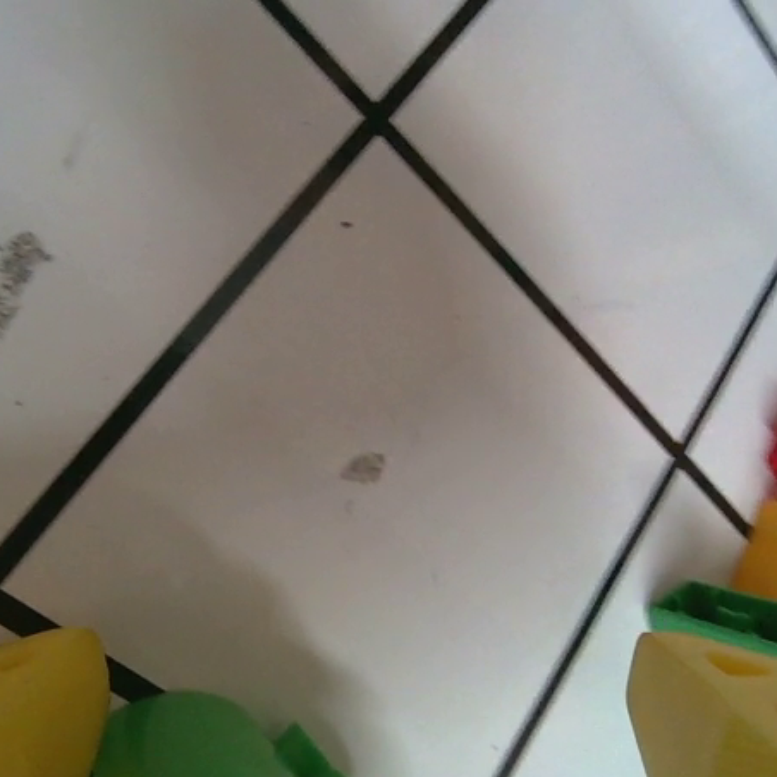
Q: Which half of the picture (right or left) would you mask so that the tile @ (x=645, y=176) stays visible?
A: left
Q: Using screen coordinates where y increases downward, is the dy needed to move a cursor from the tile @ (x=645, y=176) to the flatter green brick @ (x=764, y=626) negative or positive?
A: positive
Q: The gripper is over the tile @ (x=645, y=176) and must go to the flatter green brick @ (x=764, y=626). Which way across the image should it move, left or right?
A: right
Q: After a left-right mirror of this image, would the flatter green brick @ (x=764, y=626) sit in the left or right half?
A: left
